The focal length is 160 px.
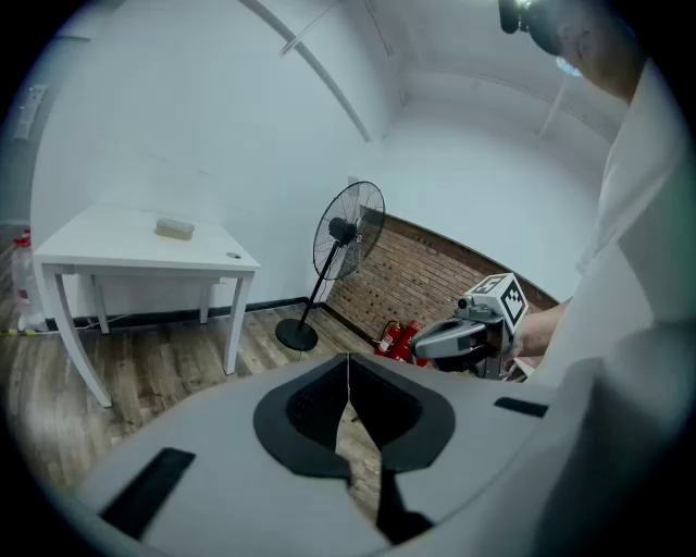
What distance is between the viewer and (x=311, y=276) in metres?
2.012

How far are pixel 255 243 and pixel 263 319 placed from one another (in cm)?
77.8

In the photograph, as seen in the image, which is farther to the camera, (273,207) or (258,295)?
(258,295)

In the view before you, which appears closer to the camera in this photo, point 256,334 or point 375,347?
point 256,334

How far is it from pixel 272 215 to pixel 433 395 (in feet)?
4.656

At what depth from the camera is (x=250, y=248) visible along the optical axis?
119.0 cm

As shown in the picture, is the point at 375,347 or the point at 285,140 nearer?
the point at 285,140

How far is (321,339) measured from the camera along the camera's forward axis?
1.664 m

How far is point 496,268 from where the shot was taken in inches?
47.42

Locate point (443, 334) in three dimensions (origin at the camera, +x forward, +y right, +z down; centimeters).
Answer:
(20.5, 13.3, 8.0)

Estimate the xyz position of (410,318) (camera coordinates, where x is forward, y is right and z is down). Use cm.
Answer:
(166.2, 66.6, 43.5)

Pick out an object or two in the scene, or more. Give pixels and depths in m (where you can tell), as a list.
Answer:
- black pedestal fan [351,235]: 1.208 m
- tan block [175,229]
- white table [110,256]

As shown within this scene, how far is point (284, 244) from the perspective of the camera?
1442 mm

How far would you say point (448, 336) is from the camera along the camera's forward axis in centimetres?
19.5

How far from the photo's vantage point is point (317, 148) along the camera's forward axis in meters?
1.152

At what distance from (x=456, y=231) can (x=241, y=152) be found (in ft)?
5.667

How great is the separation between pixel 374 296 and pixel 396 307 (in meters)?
0.281

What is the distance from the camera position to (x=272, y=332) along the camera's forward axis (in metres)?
1.437
